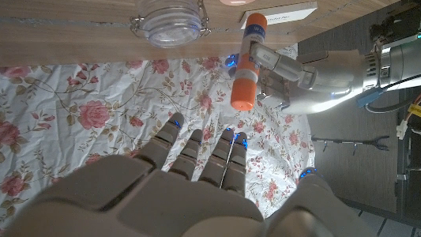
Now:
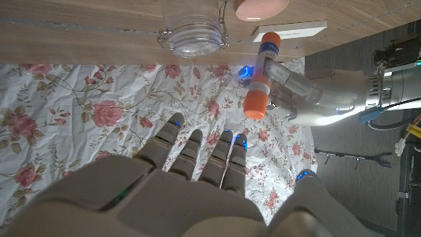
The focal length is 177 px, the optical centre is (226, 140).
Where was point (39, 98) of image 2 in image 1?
[20, 103]
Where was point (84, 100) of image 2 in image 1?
[68, 102]
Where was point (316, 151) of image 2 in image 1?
[313, 139]
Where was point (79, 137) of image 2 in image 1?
[66, 141]
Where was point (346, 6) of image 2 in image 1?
out of view
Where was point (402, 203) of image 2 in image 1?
[400, 185]
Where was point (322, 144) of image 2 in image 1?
[319, 132]
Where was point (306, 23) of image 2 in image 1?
[295, 5]
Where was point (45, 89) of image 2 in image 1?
[25, 93]
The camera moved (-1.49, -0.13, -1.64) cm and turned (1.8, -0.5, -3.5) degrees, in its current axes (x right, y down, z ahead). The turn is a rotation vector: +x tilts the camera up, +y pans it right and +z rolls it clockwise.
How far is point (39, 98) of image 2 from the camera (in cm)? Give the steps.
Same point in image 1: (20, 103)
Lens distortion: small
Corrected for the turn = (20, 103) rotated by (-1.8, 0.5, 3.5) degrees = (27, 97)
Shift in x = 27 − 39 = -12 px
Pixels from centre = 27 − 226 = -199 px
Depth = (focal length × move right − pixels from centre × move ahead) ÷ shift = (177 × (-1.49) − (-199) × (-1.64)) ÷ (-12) = (-263.73 − 326.36) ÷ (-12) = -590.09 ÷ (-12) = 49.2 cm
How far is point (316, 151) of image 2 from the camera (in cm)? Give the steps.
Same point in image 1: (313, 139)
Lens distortion: small
Corrected for the turn = (313, 139) rotated by (-1.8, 0.5, 3.5) degrees = (315, 150)
Shift in x = 315 − 316 = -1 px, too small to triangulate
Estimated depth ≈ 219.5 cm
